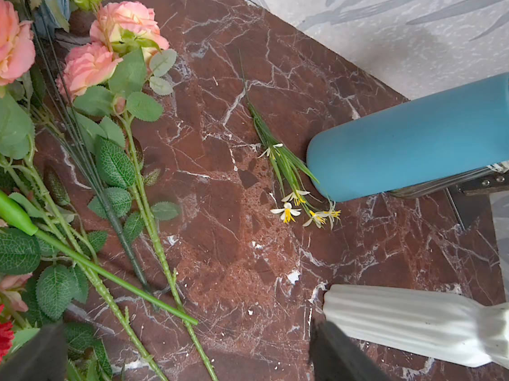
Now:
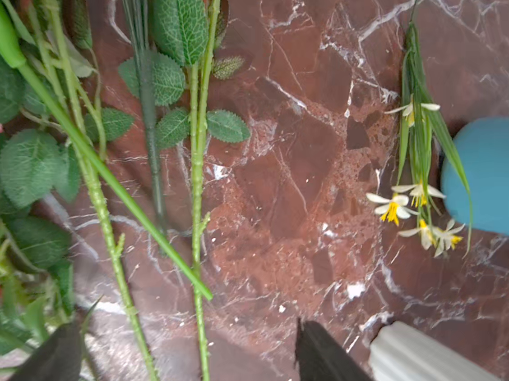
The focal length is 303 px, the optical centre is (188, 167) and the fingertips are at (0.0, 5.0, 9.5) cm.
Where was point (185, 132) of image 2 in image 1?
[141, 225]
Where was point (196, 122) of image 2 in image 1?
[146, 216]
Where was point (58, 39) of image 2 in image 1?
[52, 208]
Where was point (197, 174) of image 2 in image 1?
[159, 247]
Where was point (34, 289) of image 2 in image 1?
[83, 366]
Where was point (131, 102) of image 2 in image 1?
[102, 222]
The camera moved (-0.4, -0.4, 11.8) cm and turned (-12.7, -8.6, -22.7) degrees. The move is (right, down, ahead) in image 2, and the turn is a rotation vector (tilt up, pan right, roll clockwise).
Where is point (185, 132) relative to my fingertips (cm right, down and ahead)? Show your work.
Same point in image 1: (141, 225)
Lens distortion: small, but non-square pixels can throw off triangulation
Depth by eye ~ 19.8 cm
Right of the camera ~ -0.2 cm
Down from the camera ~ -2.1 cm
From the fingertips = (right, down, depth) - fingertips = (-0.2, -2.1, 19.8) - (0.0, 5.0, 9.5) = (-0.2, -7.1, 10.3) cm
Between the fingers? no
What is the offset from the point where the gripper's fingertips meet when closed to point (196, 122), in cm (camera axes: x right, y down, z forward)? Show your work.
Same point in image 1: (146, 216)
Lens distortion: small, but non-square pixels can throw off triangulation
Depth by eye ~ 19.5 cm
Right of the camera ~ 0.5 cm
Down from the camera ~ -2.7 cm
From the fingertips = (right, down, depth) - fingertips = (0.5, -2.7, 19.5) - (0.0, 5.0, 9.5) = (0.5, -7.7, 10.0) cm
Between the fingers? no
